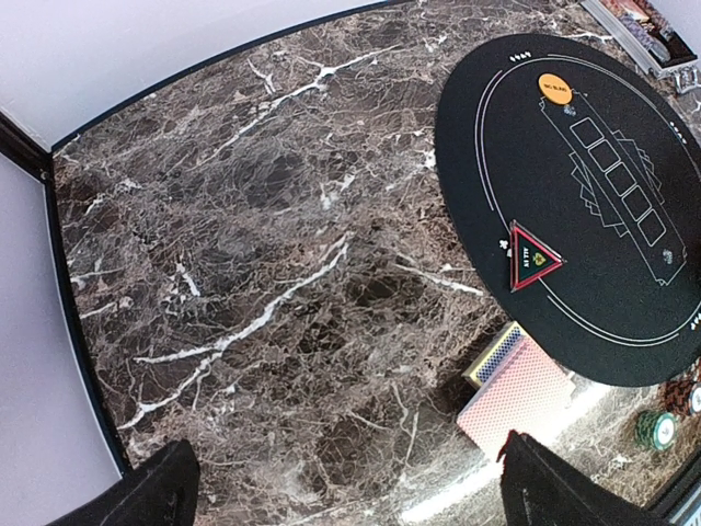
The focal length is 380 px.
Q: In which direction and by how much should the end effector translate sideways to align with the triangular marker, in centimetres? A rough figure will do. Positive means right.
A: 18
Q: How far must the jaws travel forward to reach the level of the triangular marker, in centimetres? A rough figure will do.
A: 24
